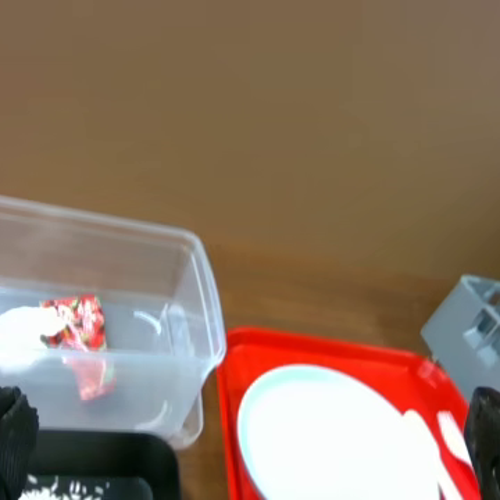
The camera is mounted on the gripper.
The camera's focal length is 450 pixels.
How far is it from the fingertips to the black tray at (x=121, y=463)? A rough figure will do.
273 millimeters.

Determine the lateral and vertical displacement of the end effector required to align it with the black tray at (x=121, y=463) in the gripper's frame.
93 millimeters to the left / 207 millimeters down.

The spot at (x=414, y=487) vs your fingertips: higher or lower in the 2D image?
Lower.

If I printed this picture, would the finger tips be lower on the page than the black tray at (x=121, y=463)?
No.

